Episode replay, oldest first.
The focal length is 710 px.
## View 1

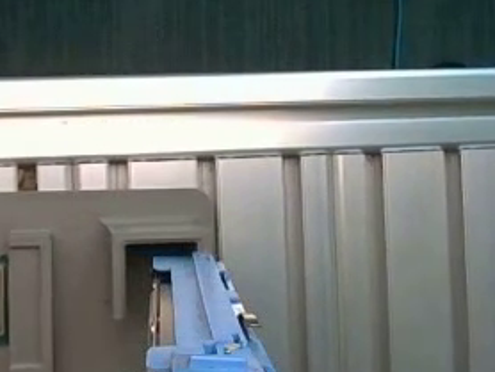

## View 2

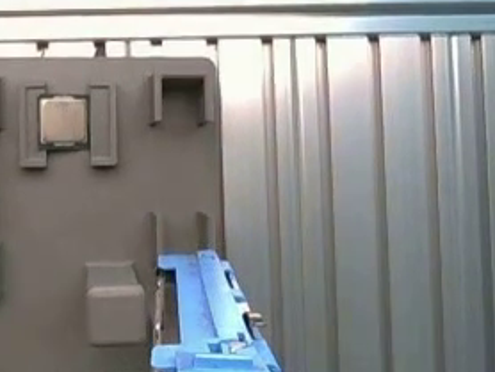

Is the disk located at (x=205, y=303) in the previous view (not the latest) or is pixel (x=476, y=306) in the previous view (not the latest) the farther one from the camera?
Pixel (x=476, y=306) in the previous view (not the latest)

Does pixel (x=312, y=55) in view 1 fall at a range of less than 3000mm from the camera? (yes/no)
Yes

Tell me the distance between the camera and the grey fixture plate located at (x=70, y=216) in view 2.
Approx. 474mm

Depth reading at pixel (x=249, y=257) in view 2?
Approx. 511mm

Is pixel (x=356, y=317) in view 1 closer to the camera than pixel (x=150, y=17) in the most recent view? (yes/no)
Yes

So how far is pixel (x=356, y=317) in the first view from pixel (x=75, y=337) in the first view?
Approx. 131mm

